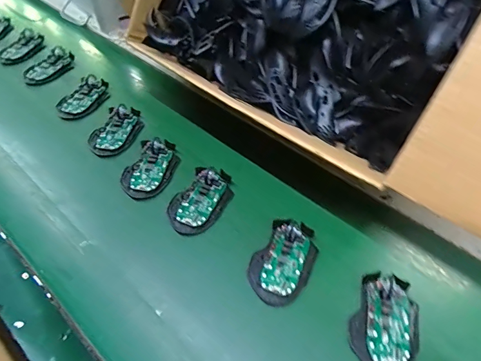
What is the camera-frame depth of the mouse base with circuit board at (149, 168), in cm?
58.6
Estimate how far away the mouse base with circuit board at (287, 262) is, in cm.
47.7
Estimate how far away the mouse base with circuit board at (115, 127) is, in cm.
64.4
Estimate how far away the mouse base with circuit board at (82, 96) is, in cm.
71.1
